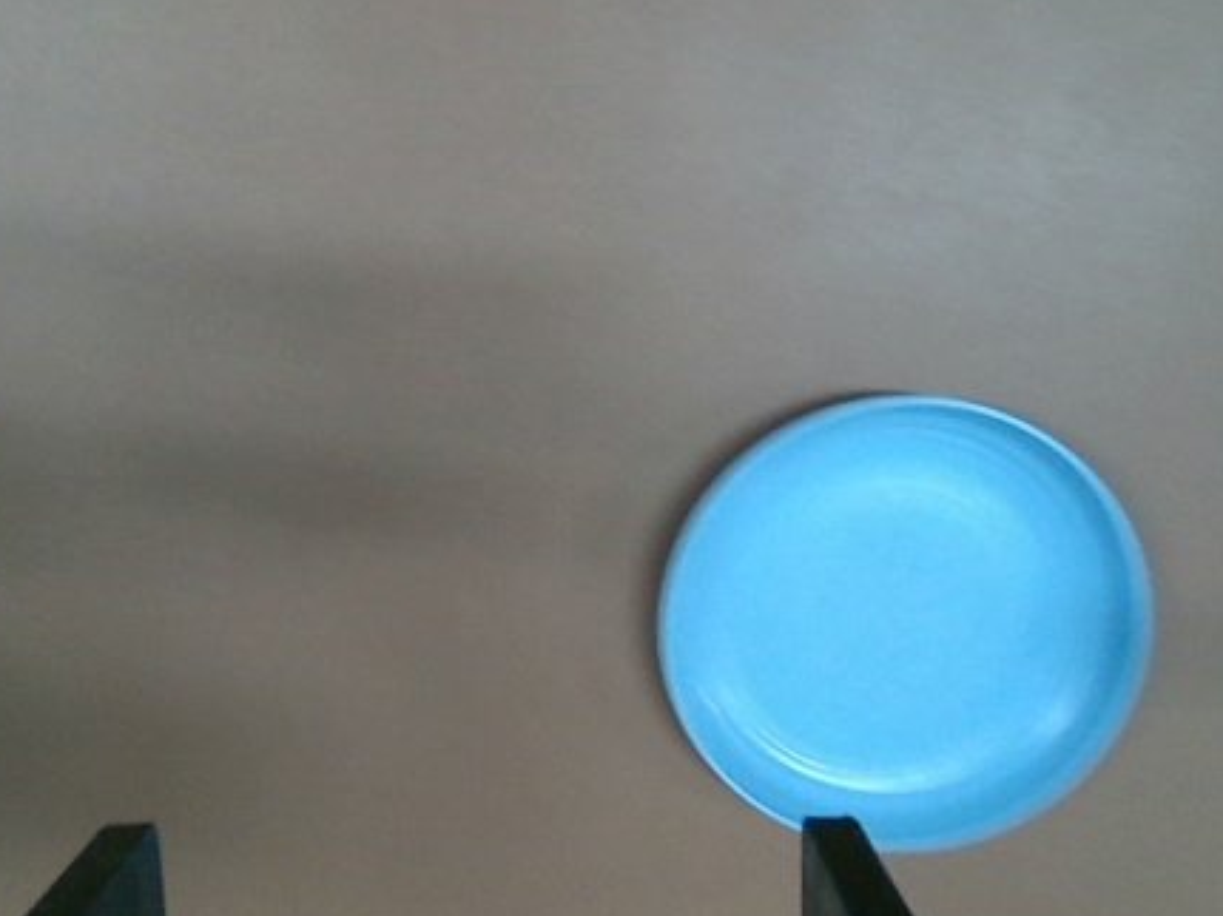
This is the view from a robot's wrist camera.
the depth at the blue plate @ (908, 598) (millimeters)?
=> Maybe 467 millimeters.
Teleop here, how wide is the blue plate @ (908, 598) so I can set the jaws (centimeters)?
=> About 19.8 centimeters.
